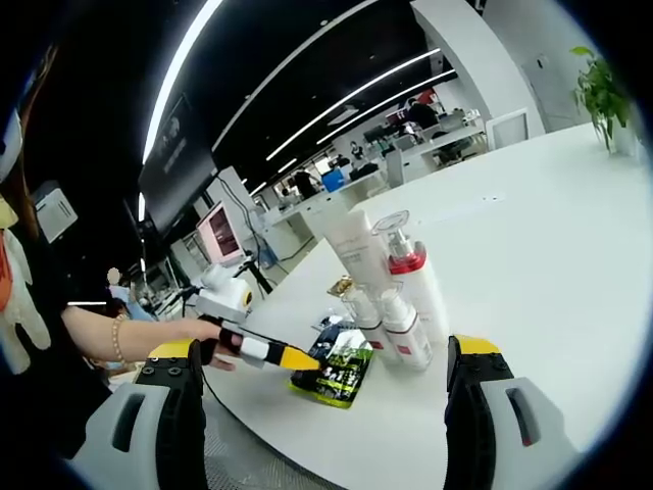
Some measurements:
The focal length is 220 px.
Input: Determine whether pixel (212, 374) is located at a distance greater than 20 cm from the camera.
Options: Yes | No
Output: Yes
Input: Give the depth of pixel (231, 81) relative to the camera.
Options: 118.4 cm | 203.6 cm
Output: 203.6 cm
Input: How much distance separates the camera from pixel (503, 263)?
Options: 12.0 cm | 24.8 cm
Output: 24.8 cm
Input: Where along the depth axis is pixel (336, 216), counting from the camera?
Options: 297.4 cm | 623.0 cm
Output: 297.4 cm
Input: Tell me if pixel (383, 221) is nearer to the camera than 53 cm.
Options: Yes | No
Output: Yes
